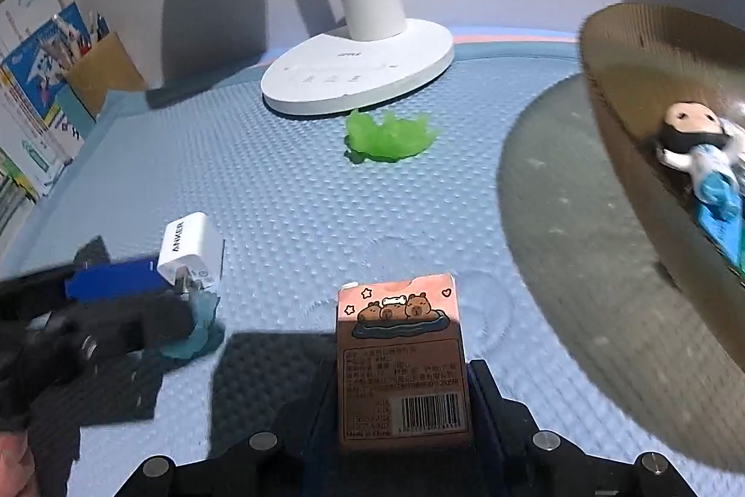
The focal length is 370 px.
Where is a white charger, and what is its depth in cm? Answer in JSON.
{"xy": [188, 248], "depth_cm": 15.2}
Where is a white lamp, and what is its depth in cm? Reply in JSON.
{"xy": [359, 53], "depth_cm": 24.7}
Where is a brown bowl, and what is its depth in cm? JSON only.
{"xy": [635, 89], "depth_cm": 15.0}
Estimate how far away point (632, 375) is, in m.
0.111
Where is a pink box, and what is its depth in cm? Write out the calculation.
Location: (401, 360)
Endpoints: (336, 369), (464, 359)
Size in the image = √((464 − 336)² + (369 − 359)²) = 128 px
True size ≈ 3.8 cm
Depth = focal length × true size / size in the image = 370 × 3.8 / 128 = 11.0 cm
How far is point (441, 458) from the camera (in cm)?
11.2
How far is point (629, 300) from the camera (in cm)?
12.5
